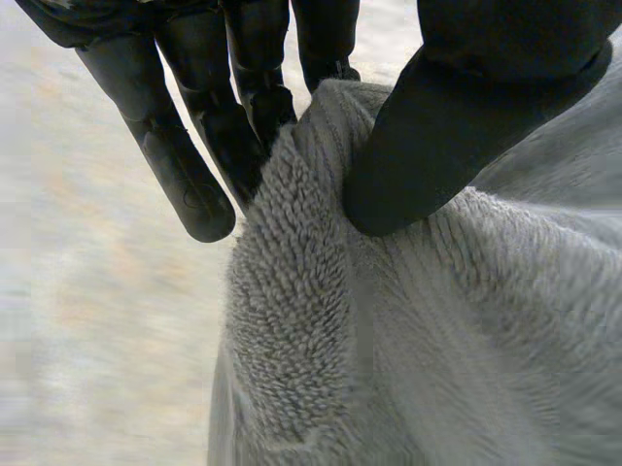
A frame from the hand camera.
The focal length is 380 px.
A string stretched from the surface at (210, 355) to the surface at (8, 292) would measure 28.0 cm.
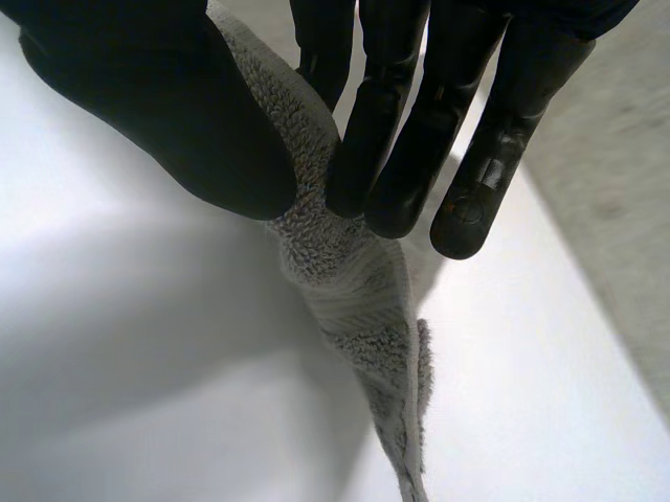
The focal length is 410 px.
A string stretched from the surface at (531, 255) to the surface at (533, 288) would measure 4.9 cm.
